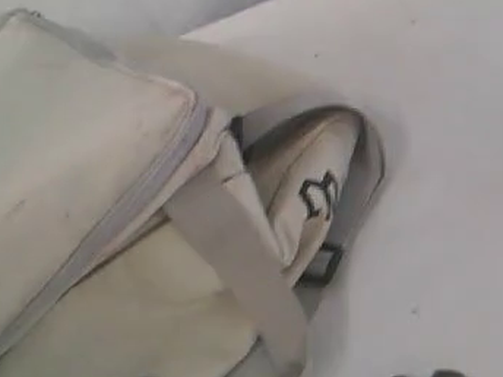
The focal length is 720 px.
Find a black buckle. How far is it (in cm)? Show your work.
Position in the image: (335, 252)
Edge pixels: (311, 285), (337, 246)
Apparent size = √((337 − 311)² + (285 − 246)²) = 47 px
Physical size ≈ 3.1 cm
Distance = focal length × physical size ÷ apparent size = 720 × 3.1 ÷ 47 = 47.5 cm
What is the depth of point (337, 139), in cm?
47.5
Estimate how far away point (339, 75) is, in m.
0.586
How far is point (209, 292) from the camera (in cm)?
45.0
